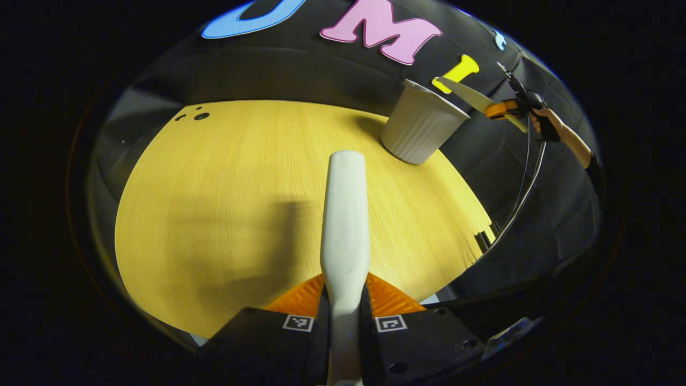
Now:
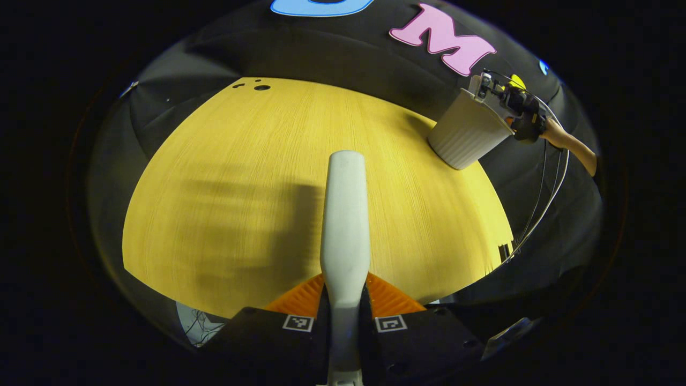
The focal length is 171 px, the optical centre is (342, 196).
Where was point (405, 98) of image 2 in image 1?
[350, 99]
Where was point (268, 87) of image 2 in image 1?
[207, 114]
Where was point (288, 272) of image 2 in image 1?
[247, 307]
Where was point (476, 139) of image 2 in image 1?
[432, 129]
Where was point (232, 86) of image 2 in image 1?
[175, 118]
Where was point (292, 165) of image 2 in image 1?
[231, 199]
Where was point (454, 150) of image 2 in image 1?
[409, 145]
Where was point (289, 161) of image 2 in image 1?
[228, 195]
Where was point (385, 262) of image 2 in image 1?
hidden
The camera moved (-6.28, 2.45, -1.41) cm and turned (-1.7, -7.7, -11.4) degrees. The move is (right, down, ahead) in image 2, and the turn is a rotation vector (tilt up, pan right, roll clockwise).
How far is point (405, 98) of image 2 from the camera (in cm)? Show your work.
Same point in image 1: (350, 99)
Lens distortion: too large to triangulate
Depth ~ 56.0 cm
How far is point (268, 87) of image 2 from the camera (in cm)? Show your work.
Same point in image 1: (207, 114)
Lens distortion: too large to triangulate
Depth ~ 41.6 cm
